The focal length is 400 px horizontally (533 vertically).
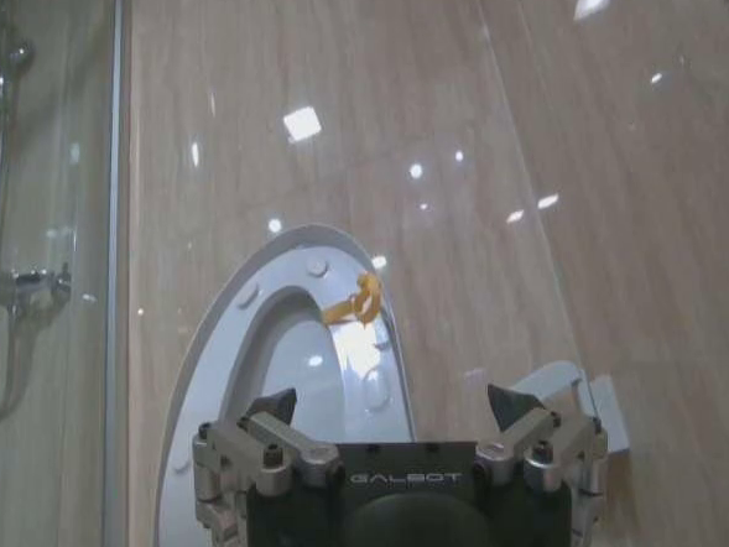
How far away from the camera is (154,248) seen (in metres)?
1.105

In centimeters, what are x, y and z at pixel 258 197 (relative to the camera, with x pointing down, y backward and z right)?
(-14.8, -106.4, -27.5)

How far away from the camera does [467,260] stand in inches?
33.24

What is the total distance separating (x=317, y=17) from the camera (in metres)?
1.139

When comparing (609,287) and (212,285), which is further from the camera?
(212,285)

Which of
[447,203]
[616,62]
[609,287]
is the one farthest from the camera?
[447,203]

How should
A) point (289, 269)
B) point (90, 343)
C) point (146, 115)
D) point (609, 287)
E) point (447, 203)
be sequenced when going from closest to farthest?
point (609, 287) < point (289, 269) < point (447, 203) < point (90, 343) < point (146, 115)

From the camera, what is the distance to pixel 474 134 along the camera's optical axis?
3.039 feet

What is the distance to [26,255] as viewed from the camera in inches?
46.93

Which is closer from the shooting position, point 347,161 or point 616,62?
point 616,62

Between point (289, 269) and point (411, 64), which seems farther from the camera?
point (411, 64)

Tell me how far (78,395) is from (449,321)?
906mm

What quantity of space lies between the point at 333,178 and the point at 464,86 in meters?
0.362

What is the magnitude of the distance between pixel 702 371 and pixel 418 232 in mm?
610

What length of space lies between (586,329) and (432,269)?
1.050ft

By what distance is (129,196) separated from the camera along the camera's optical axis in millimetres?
1163

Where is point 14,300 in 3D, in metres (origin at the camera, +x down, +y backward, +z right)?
(0.054, -1.112, -0.941)

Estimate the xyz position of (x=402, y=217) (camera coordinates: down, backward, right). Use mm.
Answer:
(-96, -930, 91)

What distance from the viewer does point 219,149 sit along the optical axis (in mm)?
1124

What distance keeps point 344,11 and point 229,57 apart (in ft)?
1.143

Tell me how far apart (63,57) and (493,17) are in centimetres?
134.3

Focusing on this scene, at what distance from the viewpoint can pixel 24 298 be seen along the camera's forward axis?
1.119 metres

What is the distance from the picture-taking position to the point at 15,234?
122.8cm
